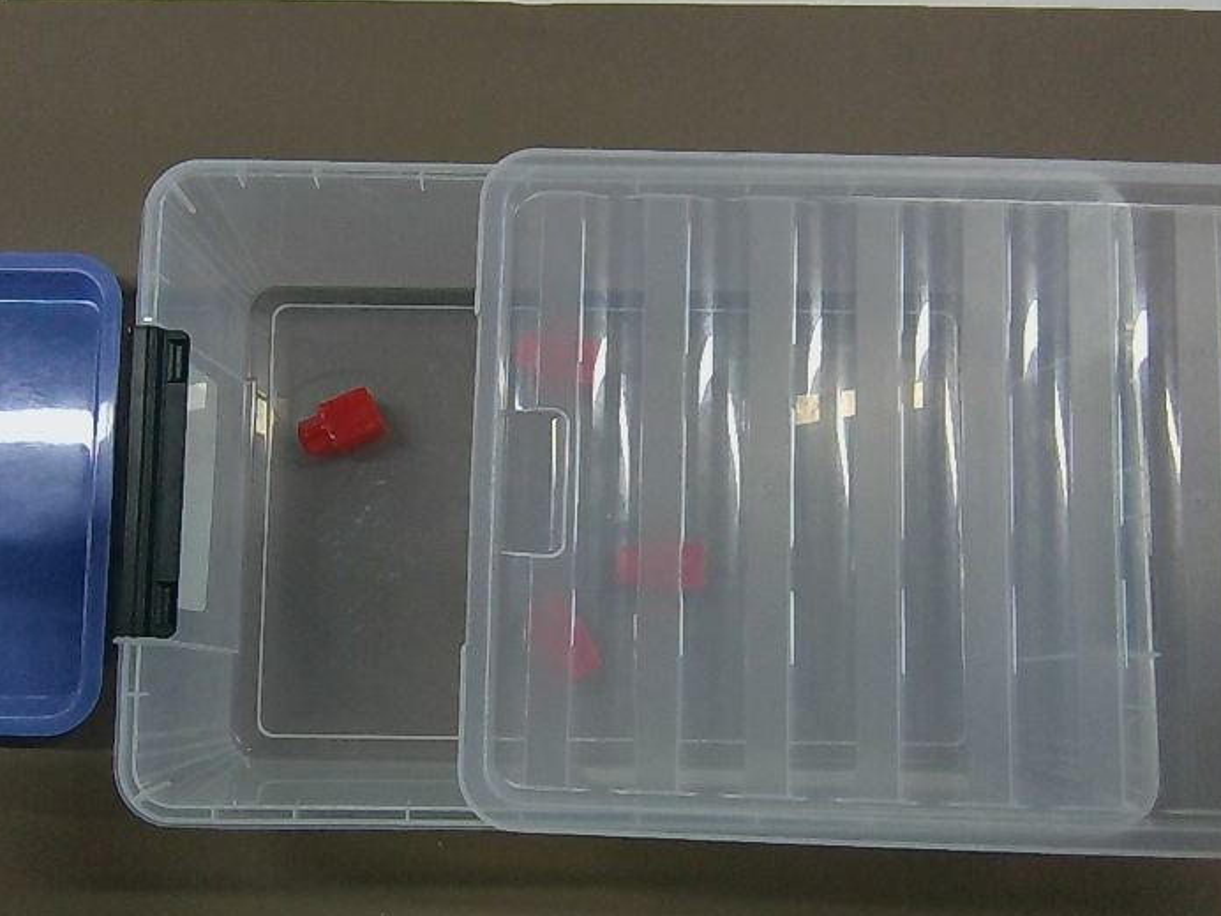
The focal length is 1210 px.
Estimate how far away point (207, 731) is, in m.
0.84
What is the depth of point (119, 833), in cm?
83.5
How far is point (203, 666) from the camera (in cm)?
84.5
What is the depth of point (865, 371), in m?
0.69
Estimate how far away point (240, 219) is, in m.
0.88
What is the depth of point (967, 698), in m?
0.66
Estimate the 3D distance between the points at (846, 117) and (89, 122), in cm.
55.8
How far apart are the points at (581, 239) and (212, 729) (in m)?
0.42
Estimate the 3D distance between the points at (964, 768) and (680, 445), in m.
0.24
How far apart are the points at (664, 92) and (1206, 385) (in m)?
0.42
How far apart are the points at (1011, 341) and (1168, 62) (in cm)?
36.5
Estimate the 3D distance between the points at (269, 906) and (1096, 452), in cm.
60.0
